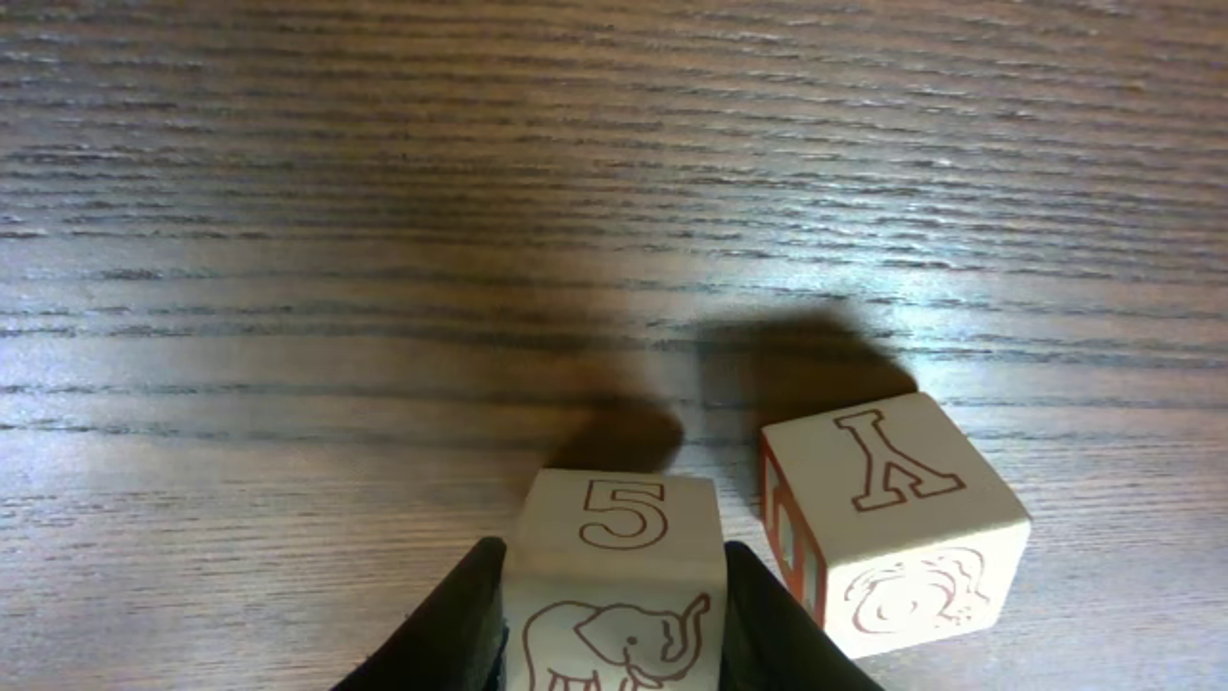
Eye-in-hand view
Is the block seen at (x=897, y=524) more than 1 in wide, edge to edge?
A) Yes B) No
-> A)
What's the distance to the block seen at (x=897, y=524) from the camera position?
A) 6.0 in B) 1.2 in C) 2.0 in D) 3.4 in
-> D)
